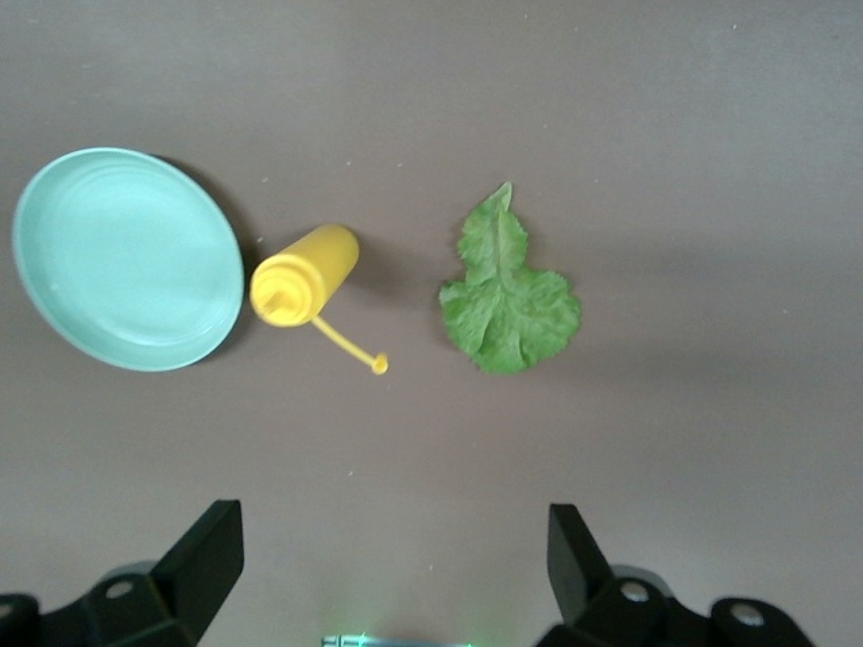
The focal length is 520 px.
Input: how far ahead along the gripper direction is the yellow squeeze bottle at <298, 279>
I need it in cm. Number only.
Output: 16.7
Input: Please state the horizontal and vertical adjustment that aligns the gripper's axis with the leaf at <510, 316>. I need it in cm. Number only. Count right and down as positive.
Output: 8.1, -3.3
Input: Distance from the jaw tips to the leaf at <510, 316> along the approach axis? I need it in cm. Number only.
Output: 31.0
